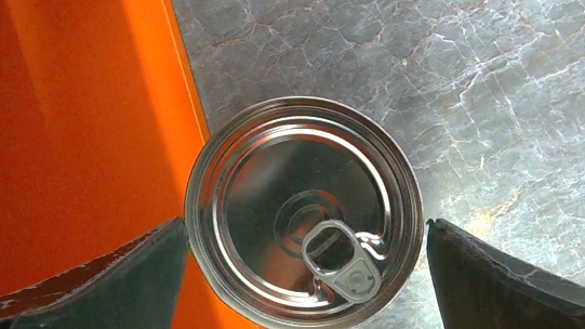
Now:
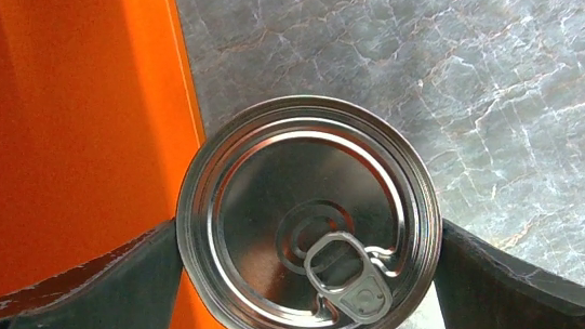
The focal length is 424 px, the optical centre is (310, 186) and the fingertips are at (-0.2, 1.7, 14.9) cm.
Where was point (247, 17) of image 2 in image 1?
[237, 13]
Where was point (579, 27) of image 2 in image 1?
out of view
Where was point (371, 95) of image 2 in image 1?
[358, 77]
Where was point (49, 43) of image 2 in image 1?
[60, 54]
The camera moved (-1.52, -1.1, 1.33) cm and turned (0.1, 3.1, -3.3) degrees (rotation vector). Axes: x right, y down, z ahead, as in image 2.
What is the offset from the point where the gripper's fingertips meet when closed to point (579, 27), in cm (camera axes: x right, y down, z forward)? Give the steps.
In image 1: out of view, so can't triangulate
Estimated depth ~ 21.6 cm
Right of the camera ~ 13.9 cm
Down from the camera ~ -8.2 cm
From the fingertips = (right, down, depth) - fingertips = (13.9, -8.2, 21.6) - (-0.2, 1.7, 14.9) = (14.1, -9.9, 6.7) cm
Between the fingers? no
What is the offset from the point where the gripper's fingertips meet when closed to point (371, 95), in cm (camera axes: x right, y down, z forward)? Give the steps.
In image 1: (358, 77)
Lens distortion: small
With the camera's turn undone = (358, 77) rotated by (-0.1, -3.1, 3.3) degrees = (341, 81)
Disparity in x = 341 - 371 = -30 px
Pixels from centre = 341 - 310 = 31 px
Depth = (focal length * move right - pixels from centre * move ahead) / disparity = (424 * (-1.52) - 31 * 1.33) / (-30) = (-644.48 - 41.23) / (-30) = -685.71 / (-30) = 22.9 cm
Right of the camera = (x - centre x) * depth / focal length = (371 - 310) * 22.9 / 424 = 3.3 cm
Down from the camera = (y - centre y) * depth / focal length = (95 - 186) * 22.9 / 424 = -4.9 cm
From the fingertips = (right, down, depth) - fingertips = (3.3, -4.9, 22.9) - (-0.2, 1.7, 14.9) = (3.5, -6.6, 8.0) cm
Between the fingers? no
